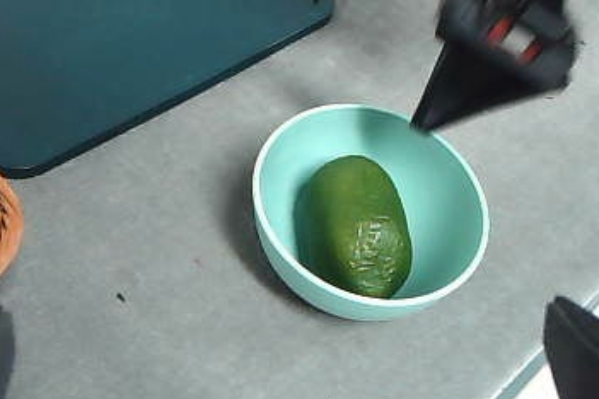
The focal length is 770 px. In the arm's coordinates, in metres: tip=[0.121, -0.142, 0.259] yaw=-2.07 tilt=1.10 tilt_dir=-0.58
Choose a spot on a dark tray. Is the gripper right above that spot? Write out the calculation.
Dark tray: pixel (58, 41)
Where the gripper would land: below the picture
Error right in the picture ≈ -0.105 m
Error up in the picture ≈ 0.301 m
Picture right, in the arm's axes = (cos(yaw), sin(yaw)) = (cos(-2.07), sin(-2.07)) = (-0.479, -0.878)
Picture up, in the arm's axes = (-sin(yaw), cos(yaw)) = (0.878, -0.479)
Move = error right × picture right + error up × picture up = -0.105 × (-0.479, -0.878) + 0.301 × (0.878, -0.479) = (0.315, -0.052) m
Target = tip + move = (0.121, -0.142) + (0.315, -0.052) = (0.436, -0.194) m
Length of the move = √(0.315² + (-0.052)²) = 0.319 m
Lined up (within 0.02 m)? 0.319 ≥ 0.02, so no
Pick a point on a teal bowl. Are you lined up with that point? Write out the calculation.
Teal bowl: pixel (437, 186)
Where the gripper would land: below the picture
Error right in the picture ≈ 0.115 m
Error up in the picture ≈ 0.199 m
Picture right, in the arm's axes = (cos(yaw), sin(yaw)) = (cos(-2.07), sin(-2.07)) = (-0.479, -0.878)
Picture up, in the arm's axes = (-sin(yaw), cos(yaw)) = (0.878, -0.479)
Move = error right × picture right + error up × picture up = 0.115 × (-0.479, -0.878) + 0.199 × (0.878, -0.479) = (0.120, -0.196) m
Target = tip + move = (0.121, -0.142) + (0.120, -0.196) = (0.241, -0.338) m
Length of the move = √(0.120² + (-0.196)²) = 0.230 m
Lined up (within 0.02 m)? 0.230 ≥ 0.02, so no
